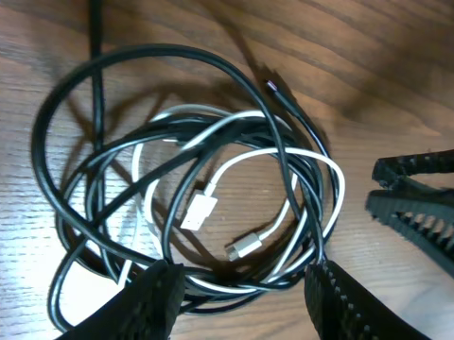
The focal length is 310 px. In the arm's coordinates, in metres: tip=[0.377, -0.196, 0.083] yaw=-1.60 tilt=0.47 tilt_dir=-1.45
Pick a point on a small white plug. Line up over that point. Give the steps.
Small white plug: at (201, 204)
Spot straight below the gripper: (176, 184)
Offset right in the image ≈ 0.018 m
Offset up in the image ≈ -0.022 m
Image right, in the arm's axes = (cos(yaw), sin(yaw)) = (cos(-1.60), sin(-1.60)) = (-0.029, -1.000)
Image up, in the arm's axes = (-sin(yaw), cos(yaw)) = (1.000, -0.029)
Move = offset right × image right + offset up × image up = 0.018 × (-0.029, -1.000) + (-0.022) × (1.000, -0.029) = (-0.023, -0.017) m
New position = tip + move = (0.377, -0.196) + (-0.023, -0.017) = (0.354, -0.213) m
Distance to move = √((-0.023)² + (-0.017)²) = 0.029 m
Lined up to begin with (within 0.02 m)? 0.029 ≥ 0.02, so no
